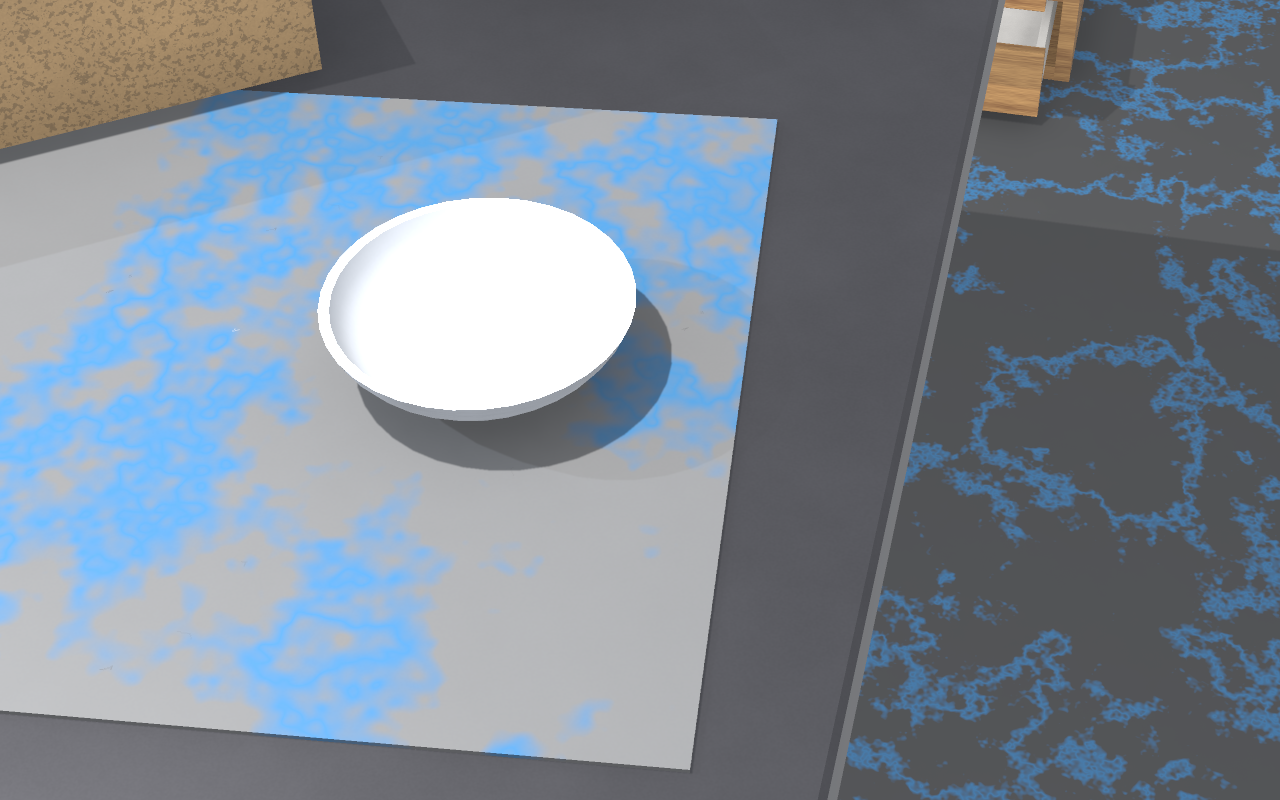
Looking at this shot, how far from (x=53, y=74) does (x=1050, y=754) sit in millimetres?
1141

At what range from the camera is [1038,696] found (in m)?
1.690

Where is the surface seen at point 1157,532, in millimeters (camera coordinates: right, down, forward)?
(416, 106, 1805)

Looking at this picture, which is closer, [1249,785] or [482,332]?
[482,332]

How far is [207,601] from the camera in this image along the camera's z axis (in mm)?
556

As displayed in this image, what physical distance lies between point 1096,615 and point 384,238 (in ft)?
3.992

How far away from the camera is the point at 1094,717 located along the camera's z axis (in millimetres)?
1674

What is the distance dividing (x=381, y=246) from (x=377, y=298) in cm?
1.5

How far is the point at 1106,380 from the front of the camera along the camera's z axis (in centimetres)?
193.2

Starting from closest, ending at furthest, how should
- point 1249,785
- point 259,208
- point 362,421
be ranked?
point 362,421
point 259,208
point 1249,785

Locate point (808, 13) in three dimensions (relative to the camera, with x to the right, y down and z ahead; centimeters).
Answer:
(5.5, -12.6, 73.2)

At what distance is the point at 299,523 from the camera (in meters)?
0.574

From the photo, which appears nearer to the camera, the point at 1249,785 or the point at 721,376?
the point at 721,376

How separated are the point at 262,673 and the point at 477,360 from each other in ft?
0.374

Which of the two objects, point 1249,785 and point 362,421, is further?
point 1249,785

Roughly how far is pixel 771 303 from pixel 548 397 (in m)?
0.085

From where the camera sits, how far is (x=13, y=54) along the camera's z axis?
670 millimetres

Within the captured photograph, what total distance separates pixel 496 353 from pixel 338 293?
0.046 m

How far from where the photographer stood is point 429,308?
2.053 feet

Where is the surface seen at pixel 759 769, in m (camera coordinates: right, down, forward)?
(0.027, 0.085, 0.517)

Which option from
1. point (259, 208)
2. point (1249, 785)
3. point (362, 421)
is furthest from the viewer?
point (1249, 785)

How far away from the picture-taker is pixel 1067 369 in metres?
1.943

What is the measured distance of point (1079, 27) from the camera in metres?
2.305
